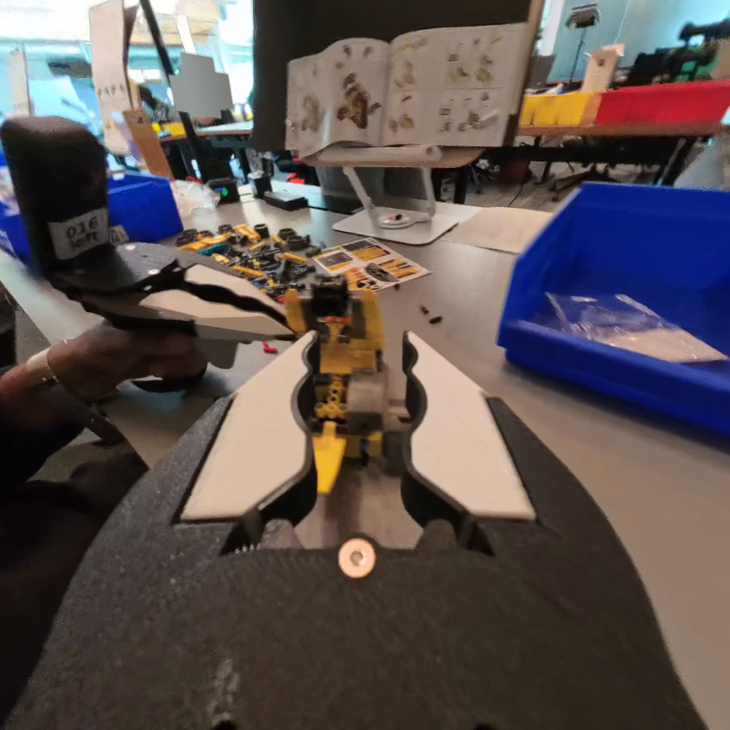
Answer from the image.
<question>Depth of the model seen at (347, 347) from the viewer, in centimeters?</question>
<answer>The depth is 22.2 cm.</answer>
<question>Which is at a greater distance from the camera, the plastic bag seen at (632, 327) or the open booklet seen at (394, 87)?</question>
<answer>The open booklet.</answer>
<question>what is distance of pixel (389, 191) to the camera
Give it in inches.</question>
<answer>Somewhere near 36.3 in.</answer>
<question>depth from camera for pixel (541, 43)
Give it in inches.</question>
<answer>It's about 182.3 in away.</answer>
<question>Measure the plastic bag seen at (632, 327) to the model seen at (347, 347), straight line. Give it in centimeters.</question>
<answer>Somewhere around 30.2 cm.</answer>
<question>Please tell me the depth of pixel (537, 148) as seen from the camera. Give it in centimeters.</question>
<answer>About 153.6 cm.</answer>
